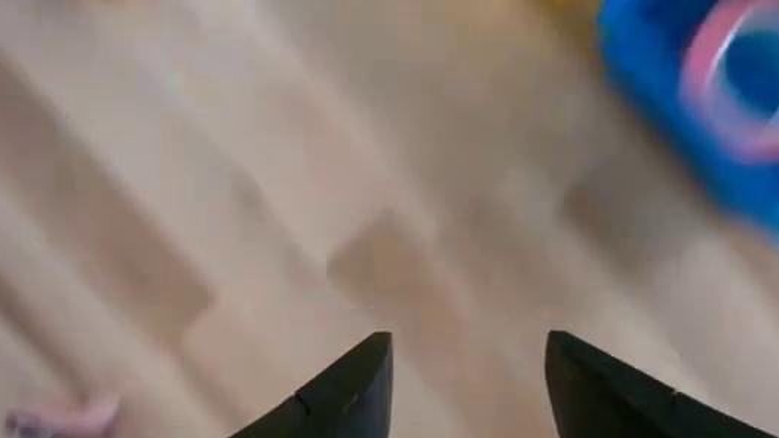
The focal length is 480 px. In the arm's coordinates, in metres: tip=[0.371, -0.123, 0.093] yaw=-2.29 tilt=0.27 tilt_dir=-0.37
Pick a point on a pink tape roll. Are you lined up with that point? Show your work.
Pink tape roll: at (760, 73)
Going straight down, the gripper lands at: (477, 285)
Offset right in the image ≈ 0.098 m
Offset up in the image ≈ 0.079 m
Image right, in the arm's axes = (cos(yaw), sin(yaw)) = (cos(-2.29), sin(-2.29)) = (-0.659, -0.752)
Image up, in the arm's axes = (-sin(yaw), cos(yaw)) = (0.752, -0.659)
Move = offset right × image right + offset up × image up = 0.098 × (-0.659, -0.752) + 0.079 × (0.752, -0.659) = (-0.005, -0.126) m
Target = tip + move = (0.371, -0.123) + (-0.005, -0.126) = (0.366, -0.249) m
Distance to move = √((-0.005)² + (-0.126)²) = 0.126 m
Lined up (within 0.02 m)? 0.126 ≥ 0.02, so no
